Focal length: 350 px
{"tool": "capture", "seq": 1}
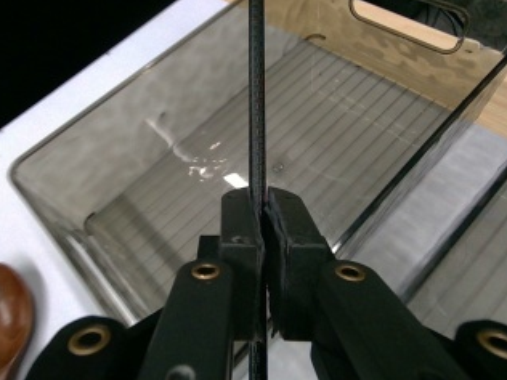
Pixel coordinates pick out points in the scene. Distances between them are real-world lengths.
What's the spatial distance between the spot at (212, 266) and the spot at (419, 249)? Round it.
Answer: 18cm
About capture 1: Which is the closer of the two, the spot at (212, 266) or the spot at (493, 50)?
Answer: the spot at (212, 266)
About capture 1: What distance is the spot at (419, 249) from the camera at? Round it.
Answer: 21cm
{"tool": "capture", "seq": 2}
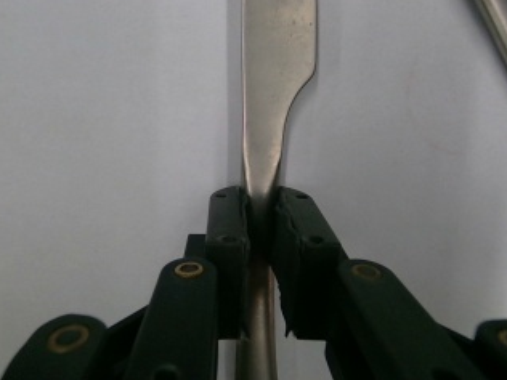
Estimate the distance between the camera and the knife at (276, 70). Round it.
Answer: 10cm
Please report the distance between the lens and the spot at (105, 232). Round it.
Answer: 14cm
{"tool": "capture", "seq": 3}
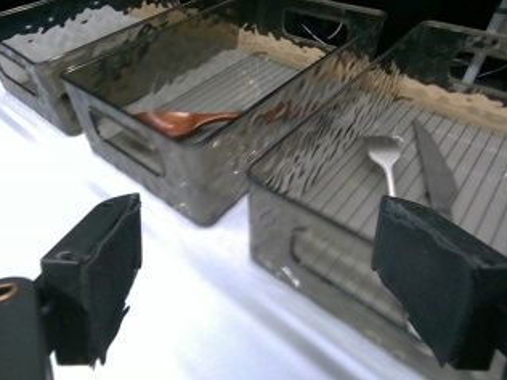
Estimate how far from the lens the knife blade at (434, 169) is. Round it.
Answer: 29cm
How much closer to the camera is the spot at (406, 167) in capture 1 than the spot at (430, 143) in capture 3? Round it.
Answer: 16cm
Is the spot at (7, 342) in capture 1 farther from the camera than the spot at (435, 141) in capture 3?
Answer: no
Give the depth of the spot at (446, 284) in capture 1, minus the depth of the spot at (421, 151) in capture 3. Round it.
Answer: -11cm
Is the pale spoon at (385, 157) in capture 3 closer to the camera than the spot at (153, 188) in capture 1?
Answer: no
